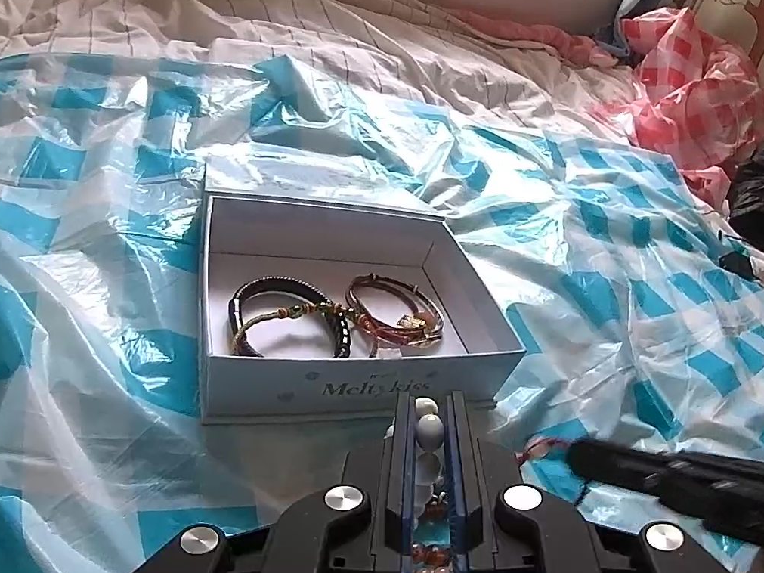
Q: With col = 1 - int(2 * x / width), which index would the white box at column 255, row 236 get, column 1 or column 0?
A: column 1
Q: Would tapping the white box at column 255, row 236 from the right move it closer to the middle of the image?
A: no
